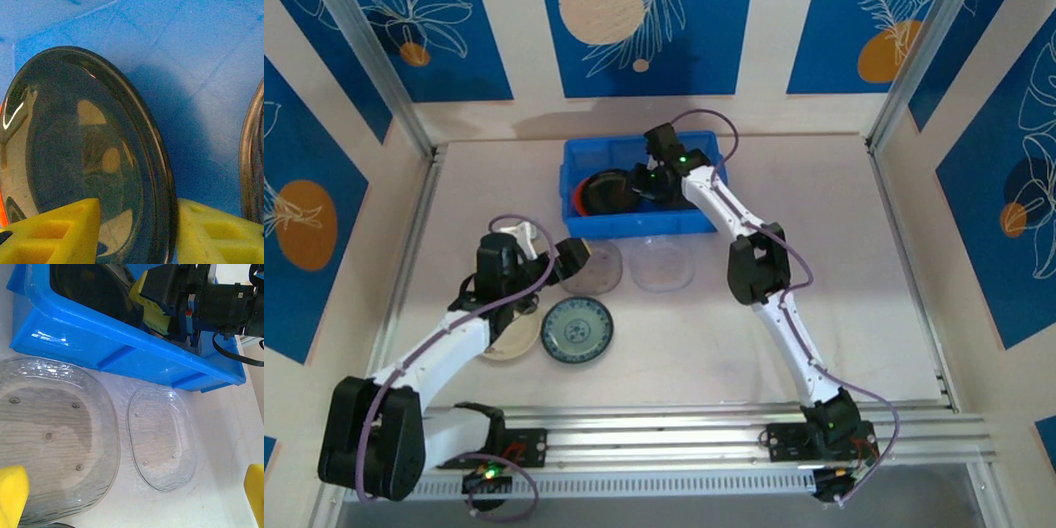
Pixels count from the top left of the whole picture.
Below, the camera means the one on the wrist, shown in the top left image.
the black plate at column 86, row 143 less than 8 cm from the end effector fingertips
yes
